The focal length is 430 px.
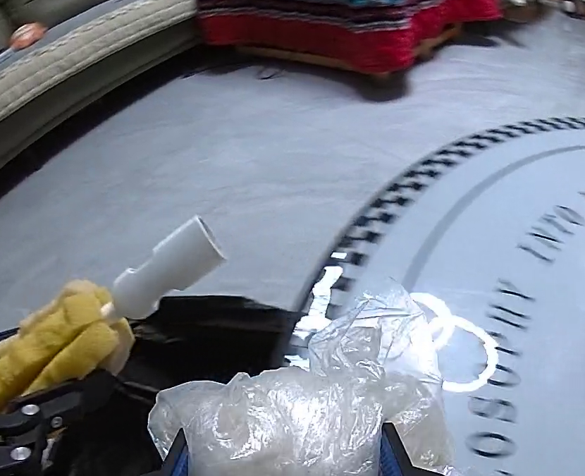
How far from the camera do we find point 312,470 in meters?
0.104

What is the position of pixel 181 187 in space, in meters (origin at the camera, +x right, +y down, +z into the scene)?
(-0.295, -0.143, 1.141)

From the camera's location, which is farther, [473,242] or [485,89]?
[485,89]

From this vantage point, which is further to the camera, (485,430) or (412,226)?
(412,226)

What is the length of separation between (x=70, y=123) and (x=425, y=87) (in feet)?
4.647

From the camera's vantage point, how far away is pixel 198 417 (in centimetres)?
11.2

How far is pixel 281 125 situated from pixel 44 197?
0.810 m

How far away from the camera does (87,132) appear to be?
5.146 ft

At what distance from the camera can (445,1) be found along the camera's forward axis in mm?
1405

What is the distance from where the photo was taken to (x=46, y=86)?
49.50 inches

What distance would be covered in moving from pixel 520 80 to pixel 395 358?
161.7 cm

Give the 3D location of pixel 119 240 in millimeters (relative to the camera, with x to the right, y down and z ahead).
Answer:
(-433, -8, 1034)

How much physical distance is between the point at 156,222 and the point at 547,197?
918mm

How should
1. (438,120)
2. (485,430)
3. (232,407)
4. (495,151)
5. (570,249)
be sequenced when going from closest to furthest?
(232,407) < (485,430) < (570,249) < (495,151) < (438,120)

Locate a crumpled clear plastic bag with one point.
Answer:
[294, 462]

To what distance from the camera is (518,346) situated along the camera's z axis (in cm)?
23.4

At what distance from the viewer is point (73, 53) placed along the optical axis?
127.6 centimetres

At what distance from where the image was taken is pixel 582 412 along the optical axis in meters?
0.196
